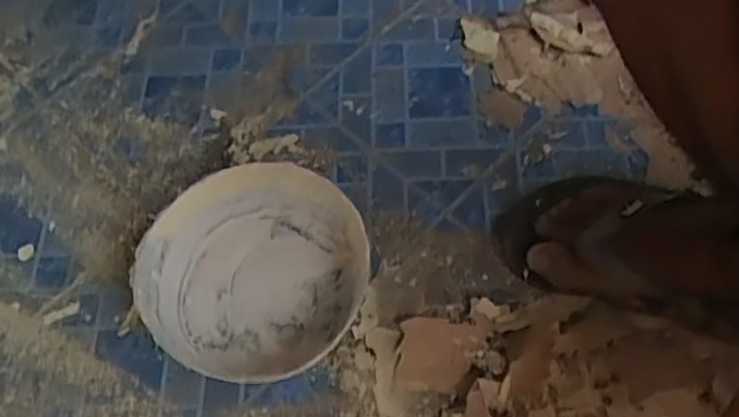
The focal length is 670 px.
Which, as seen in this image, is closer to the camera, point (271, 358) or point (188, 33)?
point (271, 358)

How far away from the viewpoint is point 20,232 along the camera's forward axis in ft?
2.165

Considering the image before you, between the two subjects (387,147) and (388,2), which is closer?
(387,147)

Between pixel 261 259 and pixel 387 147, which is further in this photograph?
pixel 387 147

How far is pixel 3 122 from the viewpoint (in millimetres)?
727

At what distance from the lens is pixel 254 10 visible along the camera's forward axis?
78.8 cm

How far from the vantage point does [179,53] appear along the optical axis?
2.530 feet

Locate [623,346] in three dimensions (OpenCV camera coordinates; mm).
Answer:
(216, 117, 565)

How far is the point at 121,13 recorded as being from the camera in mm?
789

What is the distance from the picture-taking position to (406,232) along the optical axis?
62.9 centimetres

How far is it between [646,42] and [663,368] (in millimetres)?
326

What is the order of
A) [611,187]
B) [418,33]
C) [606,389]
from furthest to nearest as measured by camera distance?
[418,33] > [611,187] > [606,389]

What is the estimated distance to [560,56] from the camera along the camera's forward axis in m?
0.717

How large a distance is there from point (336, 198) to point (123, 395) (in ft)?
0.818

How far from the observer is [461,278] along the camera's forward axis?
2.005 ft

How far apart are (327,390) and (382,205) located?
0.181 meters

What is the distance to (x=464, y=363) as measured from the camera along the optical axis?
22.21 inches

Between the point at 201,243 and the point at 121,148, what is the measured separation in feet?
0.528

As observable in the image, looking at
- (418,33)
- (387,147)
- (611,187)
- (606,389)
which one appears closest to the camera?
(606,389)

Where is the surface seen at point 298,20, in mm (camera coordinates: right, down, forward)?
(-83, -220, 780)

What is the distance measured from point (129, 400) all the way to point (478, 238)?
1.112 ft

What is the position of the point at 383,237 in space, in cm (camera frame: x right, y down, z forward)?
(1.3, 2.7, 62.5)

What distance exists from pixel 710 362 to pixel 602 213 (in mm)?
149
